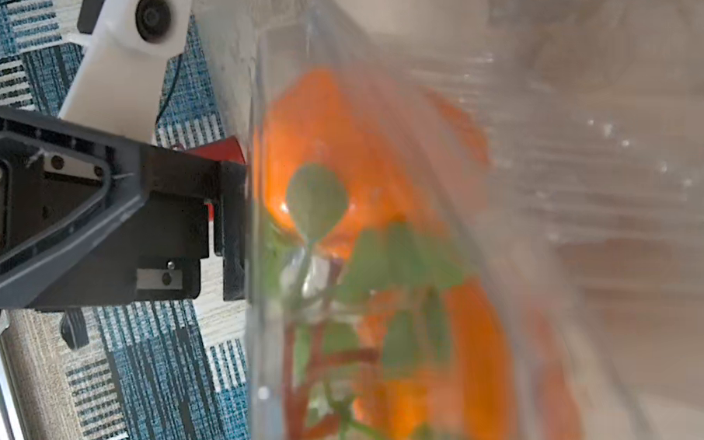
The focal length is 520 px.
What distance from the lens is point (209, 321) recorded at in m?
0.79

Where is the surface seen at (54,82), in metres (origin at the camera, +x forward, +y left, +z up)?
(0.672, 0.422, 0.183)

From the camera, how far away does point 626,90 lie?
13.9 cm

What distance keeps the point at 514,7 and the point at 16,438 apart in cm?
81.0

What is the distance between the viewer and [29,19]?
65.4 centimetres

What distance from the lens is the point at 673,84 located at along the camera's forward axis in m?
0.13

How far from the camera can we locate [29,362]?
0.69 metres

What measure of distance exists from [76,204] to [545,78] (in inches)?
5.82

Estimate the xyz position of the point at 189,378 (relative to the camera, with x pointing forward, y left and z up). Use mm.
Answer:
(788, 254, -228)

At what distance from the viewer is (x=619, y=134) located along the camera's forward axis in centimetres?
14.4

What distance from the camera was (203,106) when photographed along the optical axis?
75.2 cm

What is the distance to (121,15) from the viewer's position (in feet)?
0.69

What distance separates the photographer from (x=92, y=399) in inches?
28.84

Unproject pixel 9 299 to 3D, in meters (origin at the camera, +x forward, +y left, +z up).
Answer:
(0.158, 0.114, -0.025)
